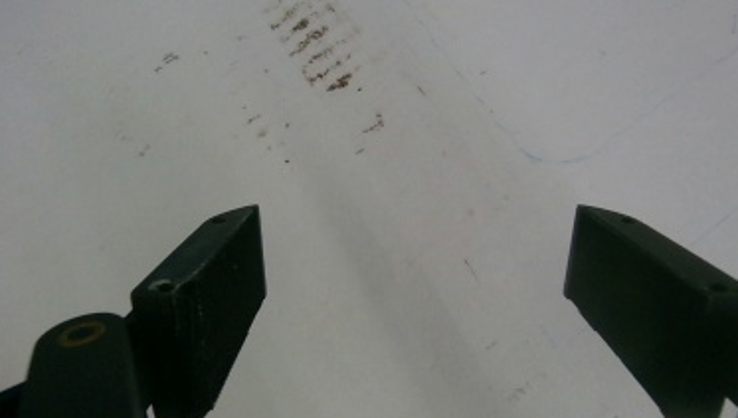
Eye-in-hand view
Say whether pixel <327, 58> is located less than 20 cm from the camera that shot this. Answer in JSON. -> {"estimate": false}
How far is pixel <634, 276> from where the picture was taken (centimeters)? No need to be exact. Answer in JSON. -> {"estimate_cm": 8}
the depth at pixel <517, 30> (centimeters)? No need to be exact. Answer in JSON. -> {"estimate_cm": 26}
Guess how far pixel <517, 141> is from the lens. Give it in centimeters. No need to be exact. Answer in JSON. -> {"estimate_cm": 24}
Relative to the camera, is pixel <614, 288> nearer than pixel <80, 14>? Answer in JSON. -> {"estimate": true}
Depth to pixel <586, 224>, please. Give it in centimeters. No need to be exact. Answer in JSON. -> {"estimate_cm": 9}
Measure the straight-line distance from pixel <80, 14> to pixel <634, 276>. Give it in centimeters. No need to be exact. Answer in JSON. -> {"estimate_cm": 32}
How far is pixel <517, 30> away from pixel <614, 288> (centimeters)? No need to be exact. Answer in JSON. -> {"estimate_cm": 22}
